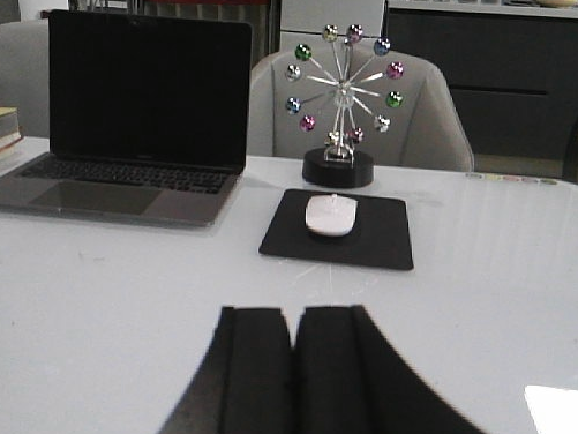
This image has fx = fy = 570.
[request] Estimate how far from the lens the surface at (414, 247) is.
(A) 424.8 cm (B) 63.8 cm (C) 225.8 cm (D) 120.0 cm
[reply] B
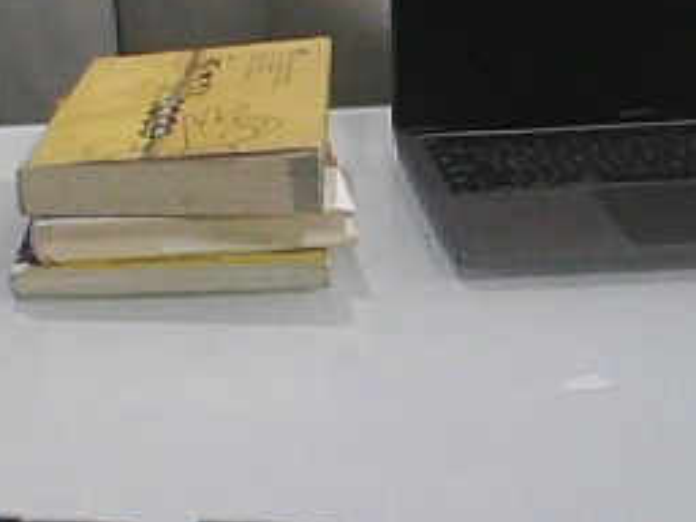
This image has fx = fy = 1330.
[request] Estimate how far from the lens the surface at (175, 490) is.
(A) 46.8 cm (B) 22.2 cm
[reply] A
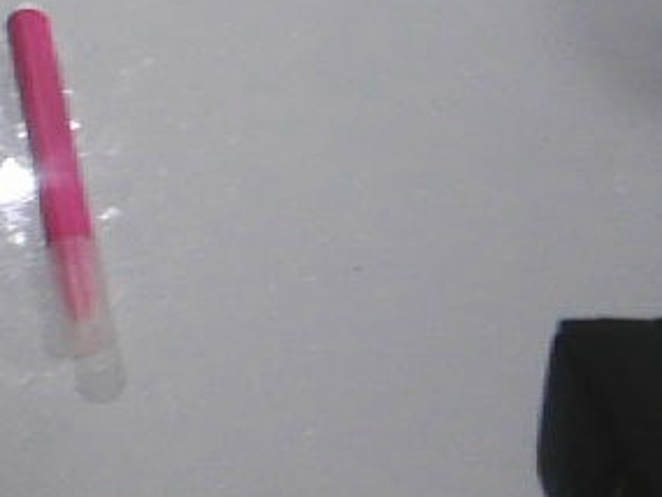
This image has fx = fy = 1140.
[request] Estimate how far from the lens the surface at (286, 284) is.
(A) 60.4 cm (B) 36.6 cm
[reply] B
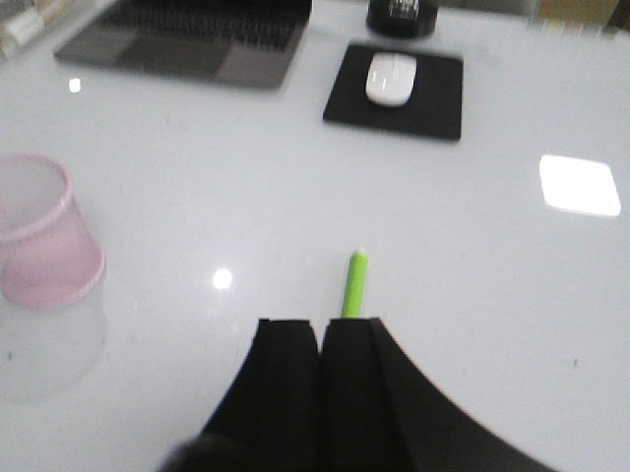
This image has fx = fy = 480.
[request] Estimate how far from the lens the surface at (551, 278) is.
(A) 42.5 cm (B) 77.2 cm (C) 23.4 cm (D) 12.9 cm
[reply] A
